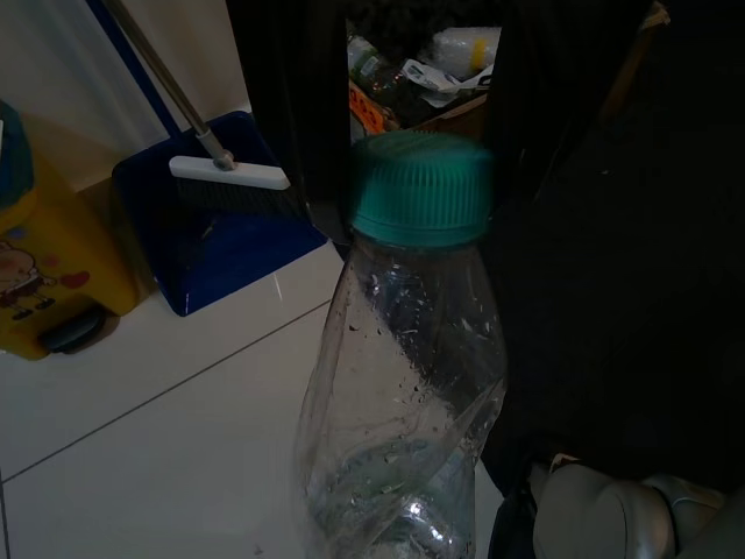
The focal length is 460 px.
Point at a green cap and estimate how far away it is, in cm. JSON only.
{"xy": [423, 183], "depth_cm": 7.9}
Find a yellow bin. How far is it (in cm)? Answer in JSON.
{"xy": [63, 267], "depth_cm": 59.0}
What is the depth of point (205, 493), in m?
0.580
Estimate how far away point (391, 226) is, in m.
0.084
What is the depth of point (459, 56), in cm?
73.5
